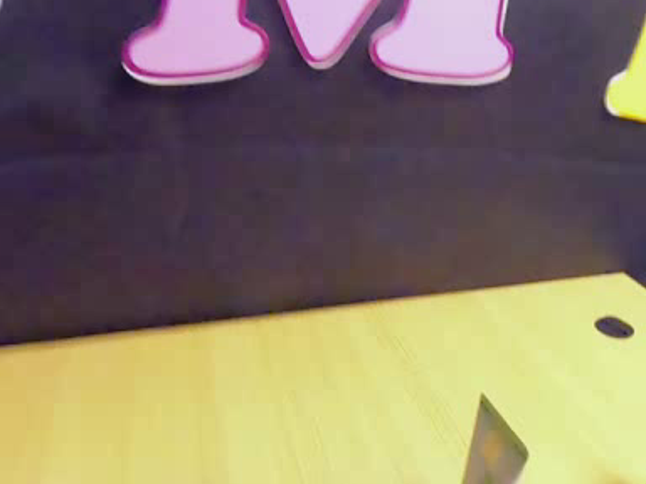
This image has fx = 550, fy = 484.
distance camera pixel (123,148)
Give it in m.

0.452 meters

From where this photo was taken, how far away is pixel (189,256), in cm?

52.1 centimeters

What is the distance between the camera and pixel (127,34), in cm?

40.1 centimeters

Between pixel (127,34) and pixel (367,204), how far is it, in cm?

30.0 centimeters

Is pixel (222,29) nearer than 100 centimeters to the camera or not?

Yep

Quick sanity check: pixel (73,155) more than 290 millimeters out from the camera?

Yep

